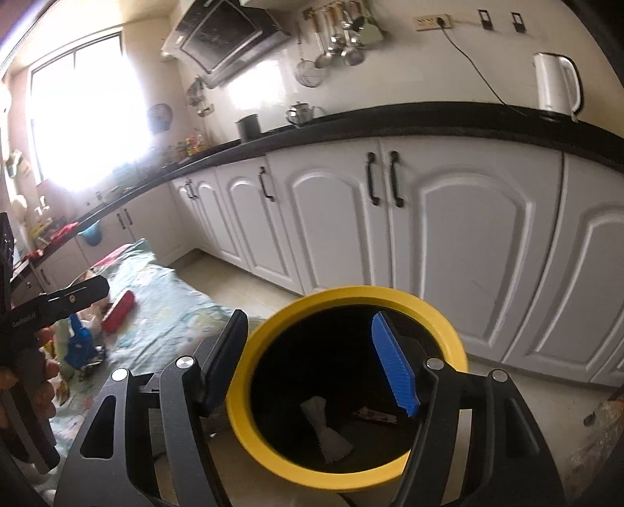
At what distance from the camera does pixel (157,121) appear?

1.663m

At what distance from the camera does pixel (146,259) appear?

0.532m

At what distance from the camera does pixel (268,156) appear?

0.706m

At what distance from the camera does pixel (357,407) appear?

0.372m

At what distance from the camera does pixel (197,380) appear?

0.070m

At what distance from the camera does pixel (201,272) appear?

1.586m

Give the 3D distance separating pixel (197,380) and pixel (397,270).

0.607m

